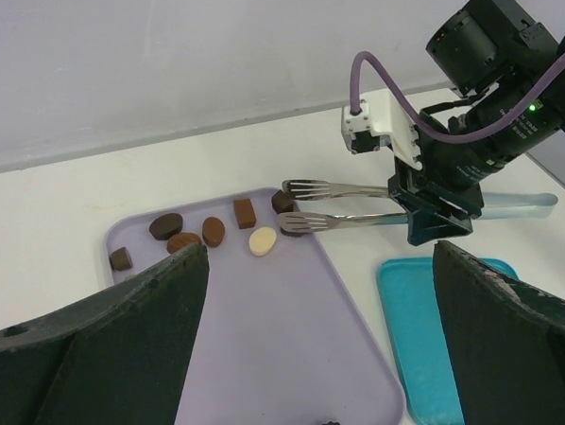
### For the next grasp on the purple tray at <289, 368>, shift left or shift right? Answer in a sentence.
From the hand's current position, the purple tray at <289, 368> is to the left.

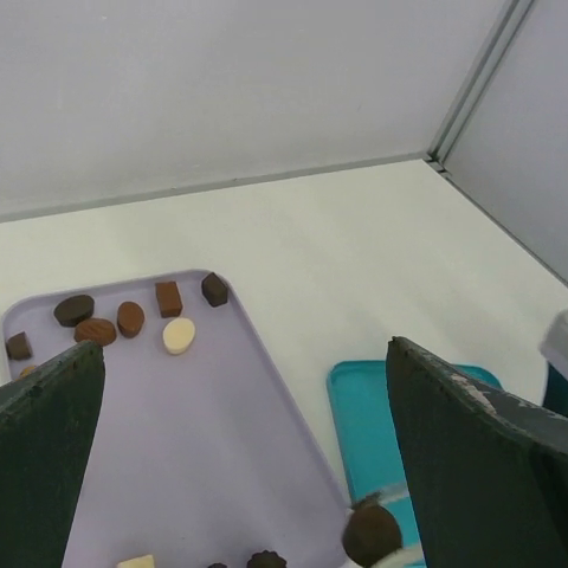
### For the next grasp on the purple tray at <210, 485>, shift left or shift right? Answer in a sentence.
From the hand's current position, the purple tray at <210, 485> is to the left.

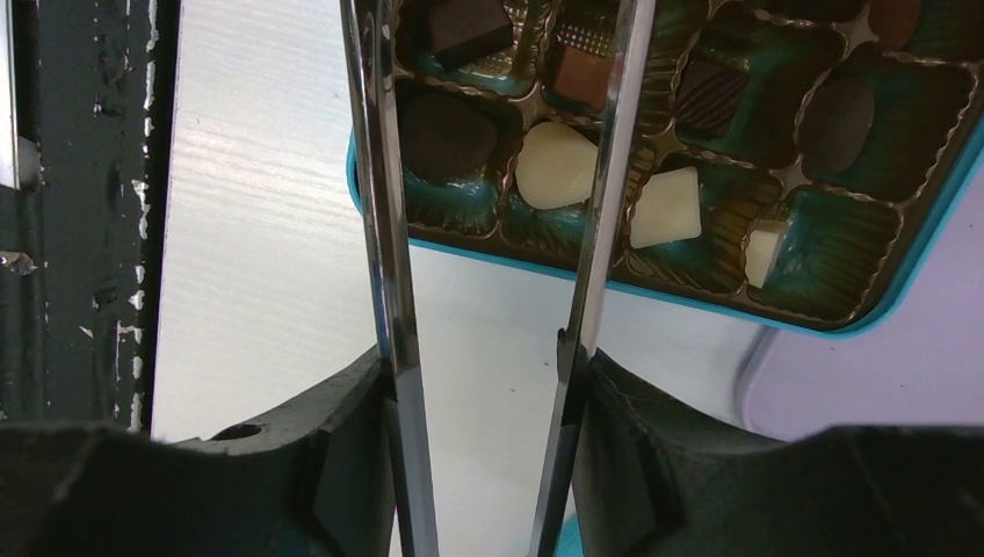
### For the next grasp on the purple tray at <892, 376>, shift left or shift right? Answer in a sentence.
From the hand's current position, the purple tray at <892, 376> is to the right.

